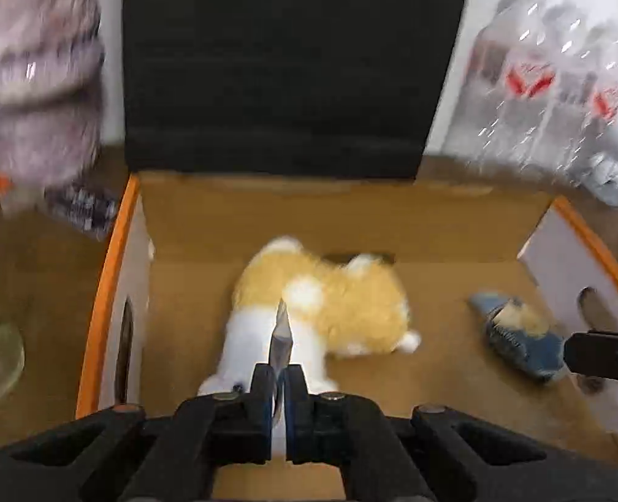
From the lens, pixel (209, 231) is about 316 millimeters away.
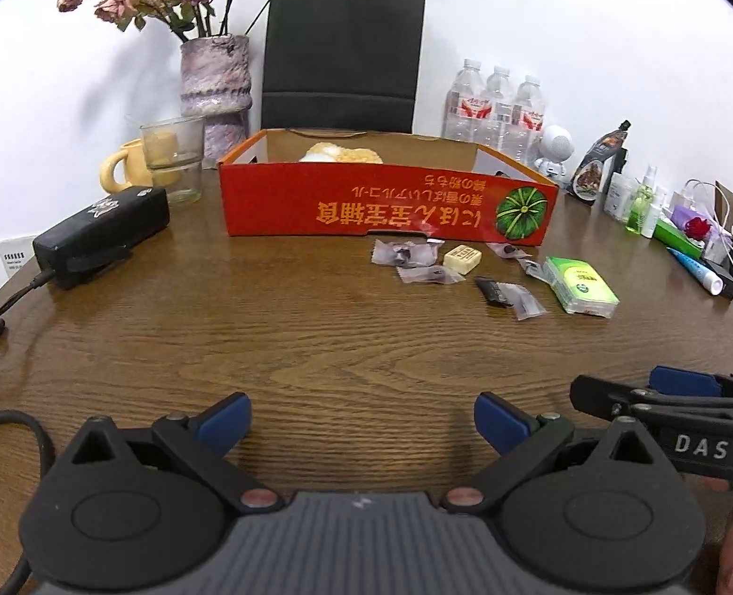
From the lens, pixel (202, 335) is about 202 millimeters away.
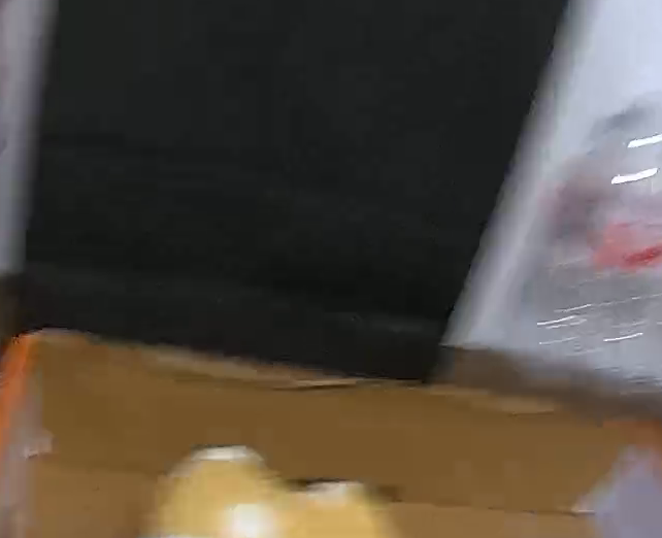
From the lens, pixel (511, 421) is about 384 millimeters away.
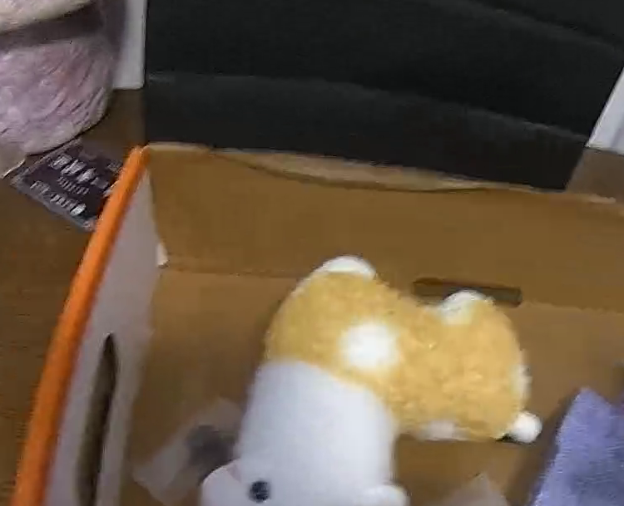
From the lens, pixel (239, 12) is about 305 millimeters away.
